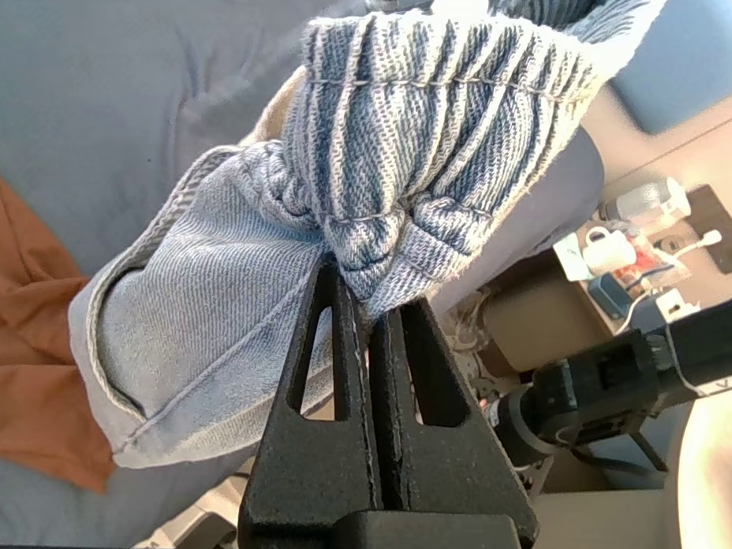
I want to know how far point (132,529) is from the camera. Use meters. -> 0.506
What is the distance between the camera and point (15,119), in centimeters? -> 61.0
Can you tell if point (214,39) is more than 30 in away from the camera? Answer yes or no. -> yes
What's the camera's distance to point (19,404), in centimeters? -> 46.0
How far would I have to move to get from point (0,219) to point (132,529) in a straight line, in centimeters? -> 35.9
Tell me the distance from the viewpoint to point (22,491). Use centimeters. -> 45.2
